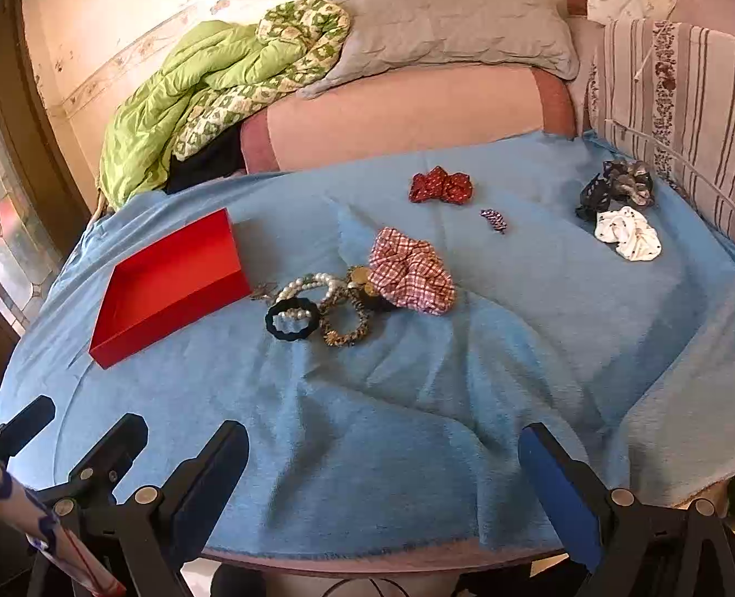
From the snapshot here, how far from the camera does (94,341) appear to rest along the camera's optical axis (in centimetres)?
33.5

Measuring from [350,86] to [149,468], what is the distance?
2.558ft

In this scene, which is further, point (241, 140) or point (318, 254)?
point (241, 140)

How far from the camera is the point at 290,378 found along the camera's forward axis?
0.28 m

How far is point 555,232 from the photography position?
1.190 ft

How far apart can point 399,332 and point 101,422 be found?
34.6 centimetres

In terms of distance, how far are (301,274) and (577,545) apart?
1.244 feet

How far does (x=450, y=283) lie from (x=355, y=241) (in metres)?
0.17

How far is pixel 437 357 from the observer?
0.26m

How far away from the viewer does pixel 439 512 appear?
0.586 feet

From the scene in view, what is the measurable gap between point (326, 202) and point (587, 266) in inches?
15.85

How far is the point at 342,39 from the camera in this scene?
0.59 meters

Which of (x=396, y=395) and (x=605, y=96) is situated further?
(x=605, y=96)

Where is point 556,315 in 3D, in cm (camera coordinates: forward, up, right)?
(26.9, -1.3, 17.0)

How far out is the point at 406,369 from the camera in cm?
26.1

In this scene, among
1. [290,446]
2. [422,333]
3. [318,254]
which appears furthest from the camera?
[318,254]

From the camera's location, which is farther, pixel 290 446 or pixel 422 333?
pixel 422 333

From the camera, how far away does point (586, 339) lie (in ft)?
0.79

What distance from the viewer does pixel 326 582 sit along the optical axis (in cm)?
44.0

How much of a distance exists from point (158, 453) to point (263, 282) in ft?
0.77

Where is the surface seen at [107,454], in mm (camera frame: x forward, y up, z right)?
(100, -62, -112)

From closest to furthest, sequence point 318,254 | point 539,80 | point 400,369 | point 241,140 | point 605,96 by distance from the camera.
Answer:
point 400,369, point 318,254, point 605,96, point 539,80, point 241,140

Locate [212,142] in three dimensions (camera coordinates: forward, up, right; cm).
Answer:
(74.3, 41.2, -40.2)
